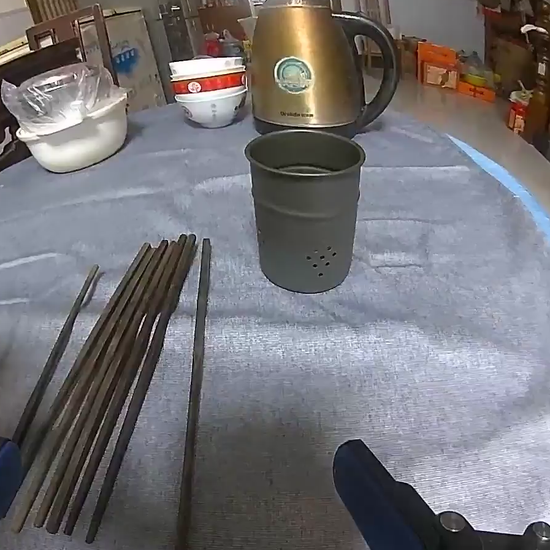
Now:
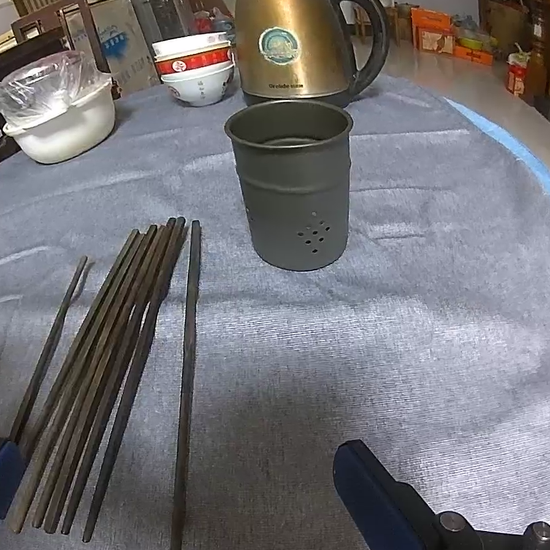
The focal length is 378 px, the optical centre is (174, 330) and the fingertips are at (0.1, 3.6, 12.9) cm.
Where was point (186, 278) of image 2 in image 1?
[195, 293]
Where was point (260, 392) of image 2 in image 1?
[265, 404]
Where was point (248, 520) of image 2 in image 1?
[251, 526]
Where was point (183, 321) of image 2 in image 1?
[192, 334]
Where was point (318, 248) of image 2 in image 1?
[323, 272]
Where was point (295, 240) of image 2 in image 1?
[303, 263]
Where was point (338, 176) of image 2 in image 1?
[347, 206]
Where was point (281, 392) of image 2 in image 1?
[284, 405]
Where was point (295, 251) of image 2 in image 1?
[301, 273]
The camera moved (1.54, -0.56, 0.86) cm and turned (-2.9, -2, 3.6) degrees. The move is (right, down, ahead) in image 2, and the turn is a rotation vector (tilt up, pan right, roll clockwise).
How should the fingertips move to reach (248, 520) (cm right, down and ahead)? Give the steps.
Match in image 1: (251, 526)
Lens distortion: too large to triangulate
Depth by eye ≈ 17.0 cm
Right of the camera ≈ 3.7 cm
Down from the camera ≈ 9.6 cm
Offset = (right, down, depth) - fingertips = (3.7, 9.6, 17.0) - (0.1, 3.6, 12.9) = (3.6, 6.0, 4.1) cm
Would closing now pinch that exact spot? no
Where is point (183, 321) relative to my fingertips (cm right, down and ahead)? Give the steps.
Match in image 1: (192, 334)
Lens distortion: small
Corrected for the turn = (192, 334) rotated by (2.9, 2, -3.6) degrees = (205, 313)
Shift in x = 205 - 183 = 22 px
Pixels from centre = 205 - 174 = 31 px
Depth = (focal length * move right - pixels from centre * move ahead) / shift = (378 * 1.54 - 31 * 0.86) / 22 = (582.12 - 26.66) / 22 = 555.46 / 22 = 25.2 cm
Right of the camera = (x - centre x) * depth / focal length = (183 - 174) * 25.2 / 378 = 0.6 cm
Down from the camera = (y - centre y) * depth / focal length = (321 - 330) * 25.2 / 378 = -0.6 cm
Offset = (right, down, depth) - fingertips = (0.6, -0.6, 25.2) - (0.1, 3.6, 12.9) = (0.5, -4.2, 12.3) cm
Would closing now pinch that exact spot? no
